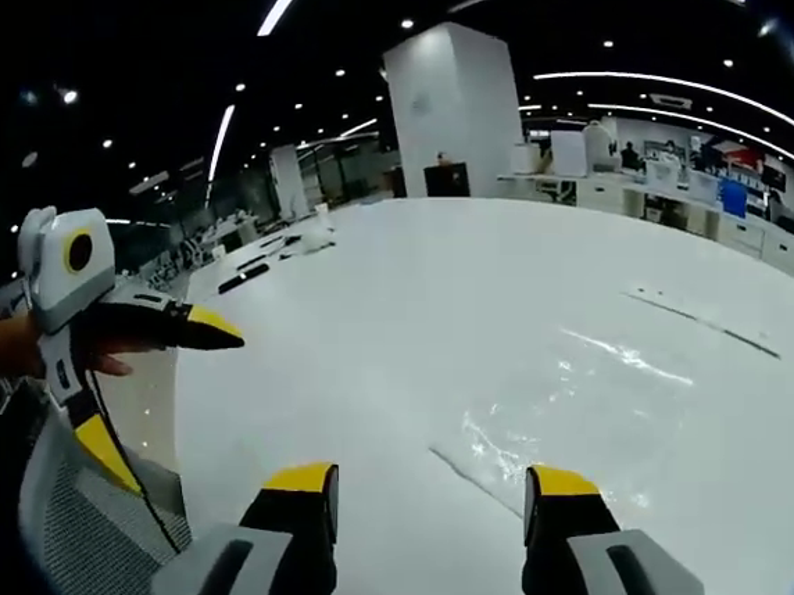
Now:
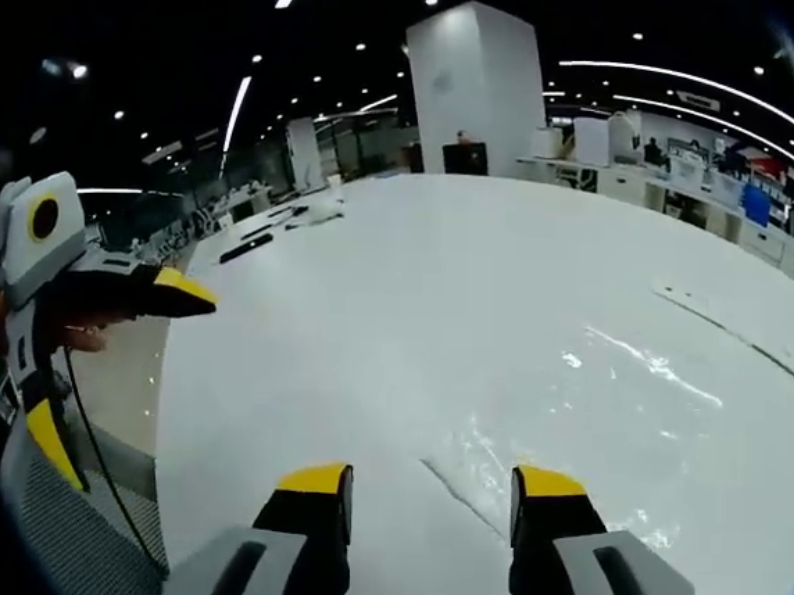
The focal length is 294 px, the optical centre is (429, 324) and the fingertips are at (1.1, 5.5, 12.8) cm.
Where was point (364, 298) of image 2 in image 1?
[364, 320]
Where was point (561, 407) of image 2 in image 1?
[547, 401]
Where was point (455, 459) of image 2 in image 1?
[456, 449]
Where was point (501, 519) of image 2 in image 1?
[503, 493]
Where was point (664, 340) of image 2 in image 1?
[639, 336]
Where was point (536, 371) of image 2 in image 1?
[523, 373]
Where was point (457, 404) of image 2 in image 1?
[455, 405]
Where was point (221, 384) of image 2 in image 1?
[237, 405]
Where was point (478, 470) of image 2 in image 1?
[478, 456]
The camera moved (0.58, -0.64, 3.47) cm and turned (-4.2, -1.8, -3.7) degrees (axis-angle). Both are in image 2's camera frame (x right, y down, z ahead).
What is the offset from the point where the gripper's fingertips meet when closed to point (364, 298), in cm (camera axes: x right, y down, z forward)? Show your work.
Same point in image 1: (364, 320)
Lens distortion: small
With the camera's turn undone = (364, 320) rotated by (4.2, 1.8, 3.7) degrees = (374, 295)
Shift in x = 374 - 364 = 10 px
Pixels from centre = 374 - 429 = -55 px
Depth = (focal length · move right - pixels from centre · move ahead) / shift = (294 · 0.58 - (-55) · 3.47) / 10 = (170.52 - (-190.85)) / 10 = 361.37 / 10 = 36.1 cm
Right of the camera ≈ -8.2 cm
Down from the camera ≈ -3.3 cm
Offset = (right, down, depth) - fingertips = (-8.2, -3.3, 36.1) - (1.1, 5.5, 12.8) = (-9.3, -8.8, 23.3) cm
Between the fingers? no
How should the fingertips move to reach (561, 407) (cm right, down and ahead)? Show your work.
Same point in image 1: (547, 401)
Lens distortion: noticeable, but triangulation still works here
With the camera's turn undone = (547, 401) rotated by (4.2, 1.8, 3.7) degrees = (551, 387)
Shift in y = 387 - 407 = -20 px
Pixels from centre = 387 - 324 = 63 px
Depth = (focal length · move down - pixels from centre · move ahead) / shift = (294 · (-0.64) - 63 · 3.47) / (-20) = (-188.16 - 218.61) / (-20) = -406.77 / (-20) = 20.3 cm
Right of the camera ≈ 10.2 cm
Down from the camera ≈ 6.4 cm
Offset = (right, down, depth) - fingertips = (10.2, 6.4, 20.3) - (1.1, 5.5, 12.8) = (9.1, 0.9, 7.5) cm
Between the fingers? no
